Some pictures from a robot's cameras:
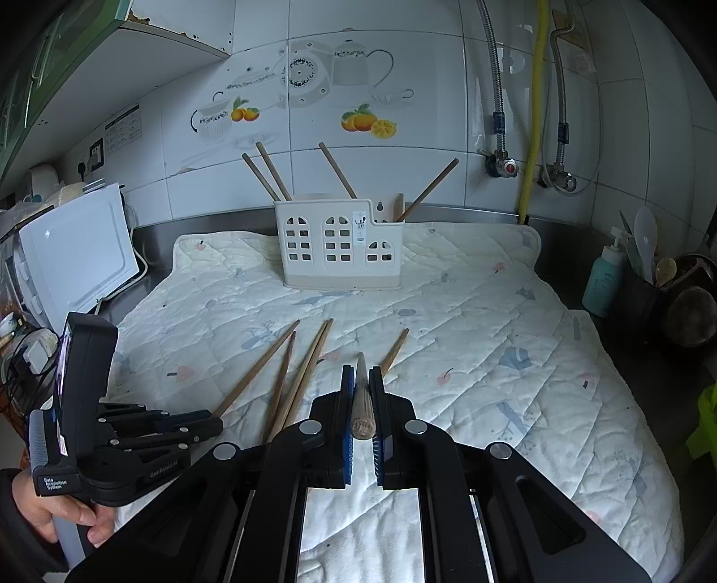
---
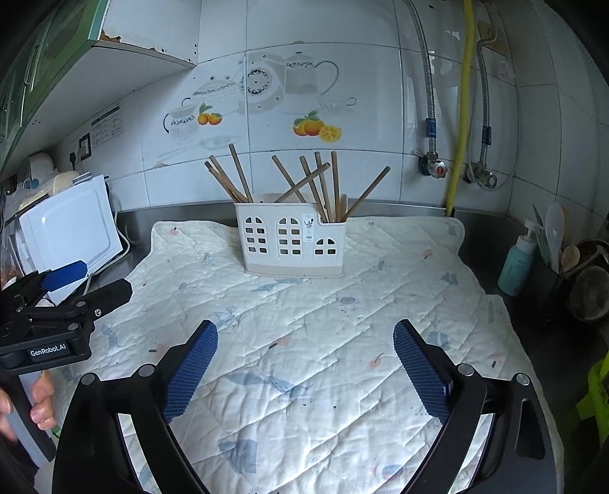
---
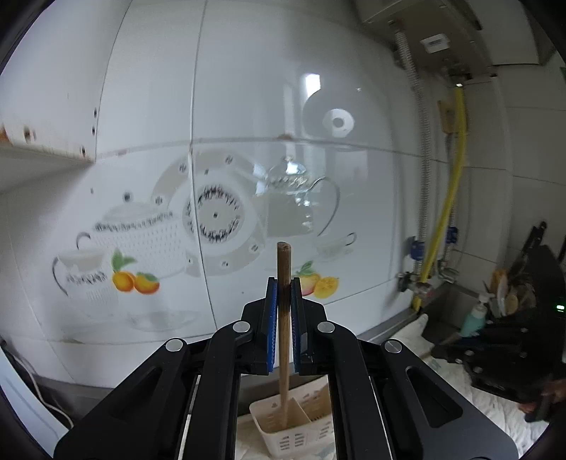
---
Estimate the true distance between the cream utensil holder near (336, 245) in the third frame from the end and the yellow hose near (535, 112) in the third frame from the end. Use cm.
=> 43.6 cm
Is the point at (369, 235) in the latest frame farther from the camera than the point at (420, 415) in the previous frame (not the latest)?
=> yes
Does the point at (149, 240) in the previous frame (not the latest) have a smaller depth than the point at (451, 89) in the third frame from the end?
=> no
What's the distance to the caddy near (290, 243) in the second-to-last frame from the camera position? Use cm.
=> 40.5 cm
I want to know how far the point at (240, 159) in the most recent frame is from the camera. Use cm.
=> 24.4 cm
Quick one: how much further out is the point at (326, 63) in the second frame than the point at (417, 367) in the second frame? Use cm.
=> 26.8 cm
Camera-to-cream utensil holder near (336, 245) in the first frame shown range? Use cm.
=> 39.9 cm
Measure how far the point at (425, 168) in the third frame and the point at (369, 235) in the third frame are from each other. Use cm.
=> 16.3 cm
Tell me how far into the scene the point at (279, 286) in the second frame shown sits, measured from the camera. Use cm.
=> 40.9 cm
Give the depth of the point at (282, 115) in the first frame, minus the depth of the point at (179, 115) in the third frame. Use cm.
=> 21.2 cm
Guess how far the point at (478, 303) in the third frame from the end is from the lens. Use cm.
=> 38.5 cm
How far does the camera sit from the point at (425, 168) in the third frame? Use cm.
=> 31.9 cm
